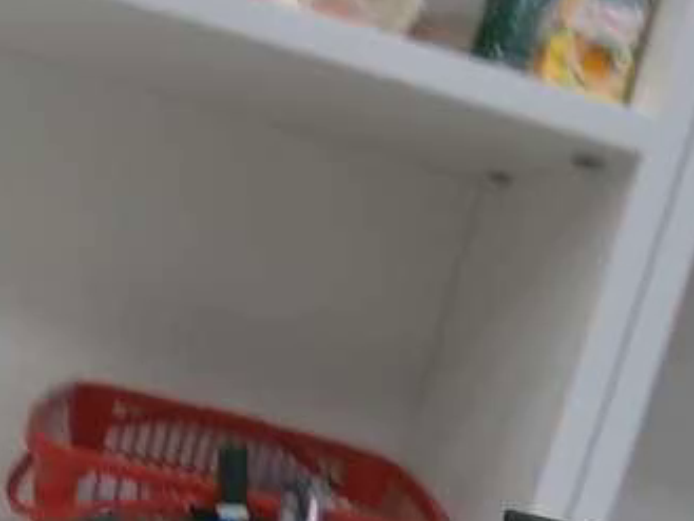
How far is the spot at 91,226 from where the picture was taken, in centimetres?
59 cm.
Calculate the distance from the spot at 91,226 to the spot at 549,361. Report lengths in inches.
13 in.
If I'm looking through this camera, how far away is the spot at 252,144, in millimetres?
599 mm.
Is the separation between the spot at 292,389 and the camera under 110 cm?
Yes.
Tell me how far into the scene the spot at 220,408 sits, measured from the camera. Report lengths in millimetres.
604 mm.
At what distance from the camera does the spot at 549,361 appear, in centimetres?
42 cm.
